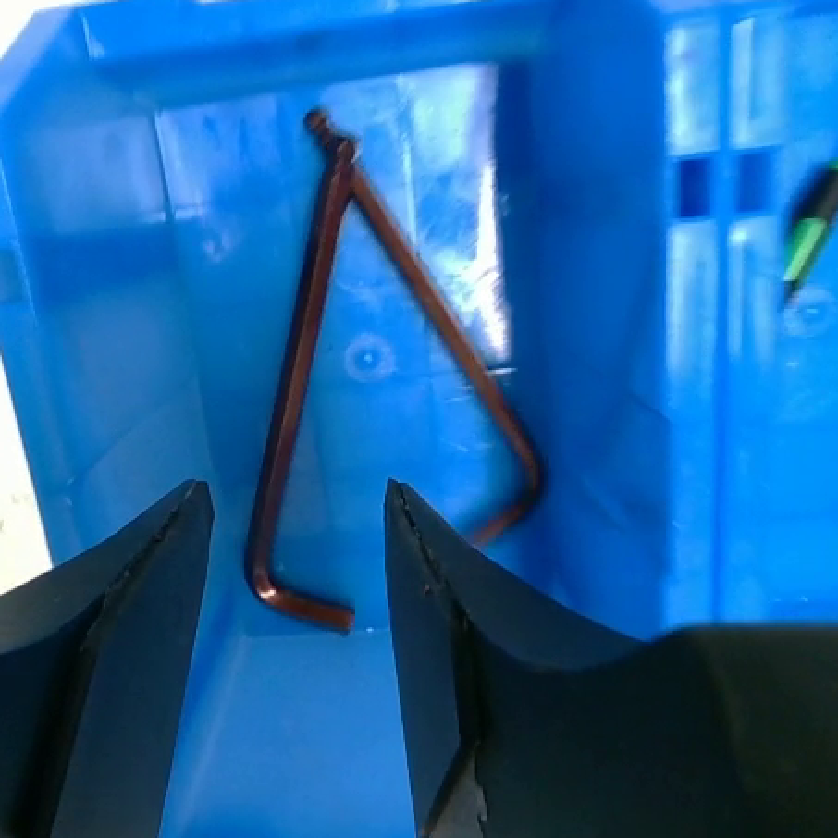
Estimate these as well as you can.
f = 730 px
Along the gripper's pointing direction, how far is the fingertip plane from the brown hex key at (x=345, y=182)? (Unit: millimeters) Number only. 134
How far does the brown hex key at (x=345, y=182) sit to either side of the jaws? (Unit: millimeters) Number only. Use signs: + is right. +12
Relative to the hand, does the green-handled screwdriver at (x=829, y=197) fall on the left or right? right
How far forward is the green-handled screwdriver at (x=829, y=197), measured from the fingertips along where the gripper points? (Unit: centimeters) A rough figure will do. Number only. 12
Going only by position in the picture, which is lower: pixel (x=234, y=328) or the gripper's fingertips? the gripper's fingertips
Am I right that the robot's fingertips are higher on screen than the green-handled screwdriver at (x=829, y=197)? no
